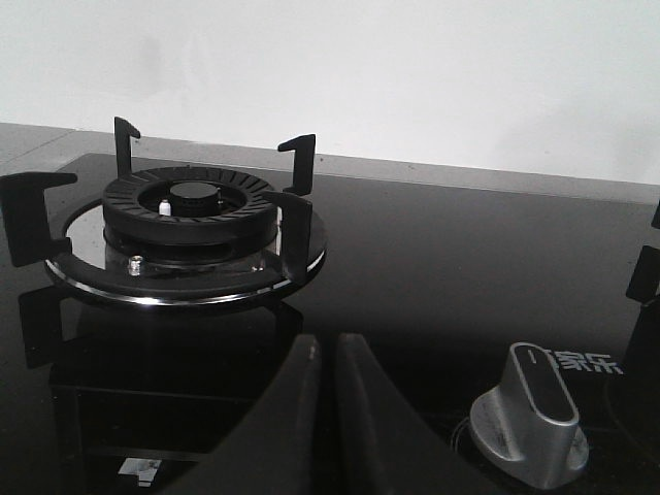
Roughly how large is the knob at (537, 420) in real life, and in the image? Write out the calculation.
True size ≈ 3.8 cm
Edges: (505, 470), (563, 382)
Apparent size = √((563 - 505)² + (470 - 382)²) = 105 px
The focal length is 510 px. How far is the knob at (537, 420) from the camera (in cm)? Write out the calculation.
Distance = focal length · true size / apparent size = 510 · 3.8 / 105 = 18.5 cm
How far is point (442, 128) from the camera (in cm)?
57.9
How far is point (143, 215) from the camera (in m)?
0.294
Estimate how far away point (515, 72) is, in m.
0.553
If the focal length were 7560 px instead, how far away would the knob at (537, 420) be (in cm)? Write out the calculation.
Distance = focal length · true size / apparent size = 7560 · 3.8 / 105 = 273.6 cm
